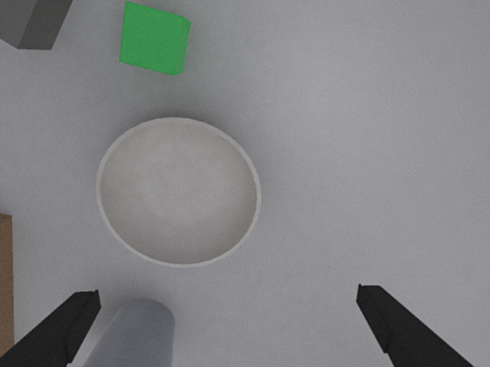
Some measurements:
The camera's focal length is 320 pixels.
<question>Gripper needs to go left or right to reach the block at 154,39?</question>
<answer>Left.</answer>
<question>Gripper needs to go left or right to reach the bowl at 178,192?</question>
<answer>Left.</answer>
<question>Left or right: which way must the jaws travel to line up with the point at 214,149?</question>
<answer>Left.</answer>
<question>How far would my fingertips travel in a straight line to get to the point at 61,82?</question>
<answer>19.8 centimetres.</answer>
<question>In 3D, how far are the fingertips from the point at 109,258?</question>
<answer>19.9 centimetres.</answer>
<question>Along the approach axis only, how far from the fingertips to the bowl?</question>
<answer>14.4 centimetres.</answer>
